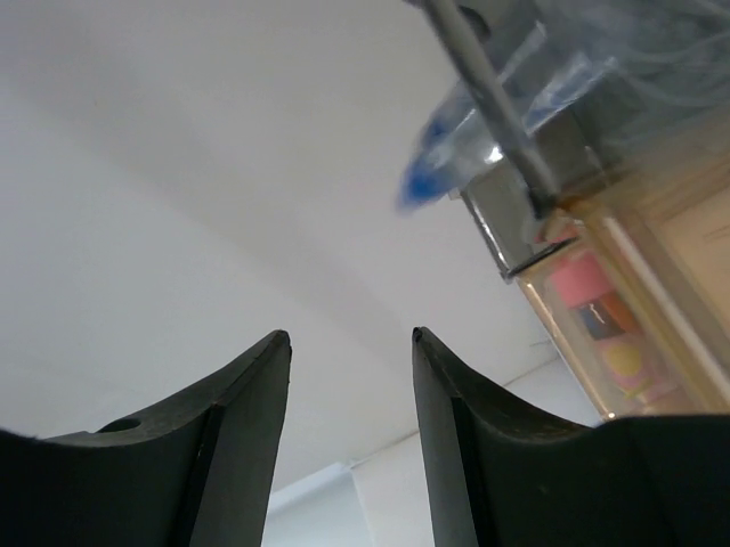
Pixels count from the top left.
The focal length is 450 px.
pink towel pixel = No pink towel visible.
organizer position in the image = 639,262
